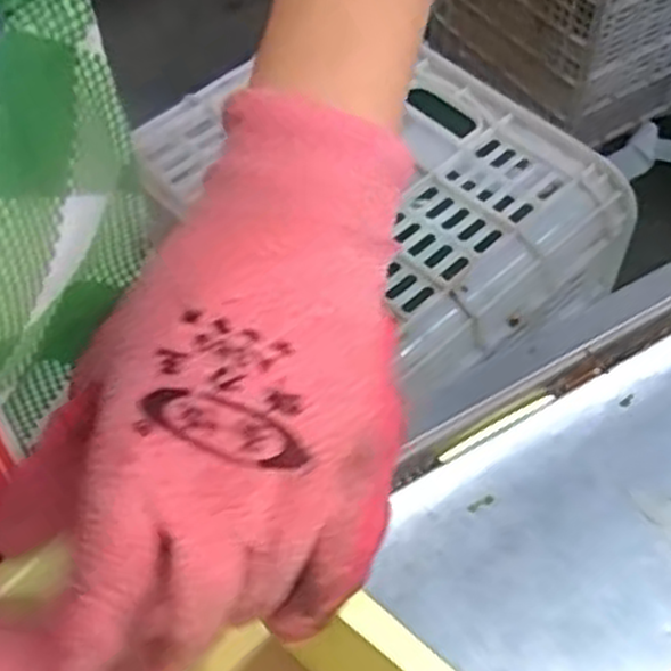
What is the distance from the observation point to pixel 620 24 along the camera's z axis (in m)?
1.489

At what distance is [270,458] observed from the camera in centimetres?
20.8

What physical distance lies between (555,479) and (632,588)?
59 mm

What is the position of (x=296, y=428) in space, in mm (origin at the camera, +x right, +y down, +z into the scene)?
(-9, 21, 212)

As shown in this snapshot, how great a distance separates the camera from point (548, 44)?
1541 mm

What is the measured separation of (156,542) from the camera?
205 mm

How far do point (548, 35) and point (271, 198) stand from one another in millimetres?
1445

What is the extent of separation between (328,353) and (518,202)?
0.658 metres

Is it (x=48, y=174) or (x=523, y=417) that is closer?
(x=48, y=174)

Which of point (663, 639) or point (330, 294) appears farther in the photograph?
point (663, 639)

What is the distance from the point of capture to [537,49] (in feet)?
5.141

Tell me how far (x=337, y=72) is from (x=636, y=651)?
0.888 feet

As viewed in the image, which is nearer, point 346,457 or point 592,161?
point 346,457

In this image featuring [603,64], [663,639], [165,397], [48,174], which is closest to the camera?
[48,174]

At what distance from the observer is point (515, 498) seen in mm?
418

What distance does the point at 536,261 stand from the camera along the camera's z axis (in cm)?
79.7

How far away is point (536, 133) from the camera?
87.0cm

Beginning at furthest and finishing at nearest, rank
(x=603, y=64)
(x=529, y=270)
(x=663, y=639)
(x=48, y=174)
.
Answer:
1. (x=603, y=64)
2. (x=529, y=270)
3. (x=663, y=639)
4. (x=48, y=174)

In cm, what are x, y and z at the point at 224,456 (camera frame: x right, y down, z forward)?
(-2.4, 2.6, 20.5)

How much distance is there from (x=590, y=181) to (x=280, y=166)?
2.212 feet

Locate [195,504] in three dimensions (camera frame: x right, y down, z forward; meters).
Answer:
(-0.030, 0.037, 0.207)

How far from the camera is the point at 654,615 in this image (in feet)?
1.265
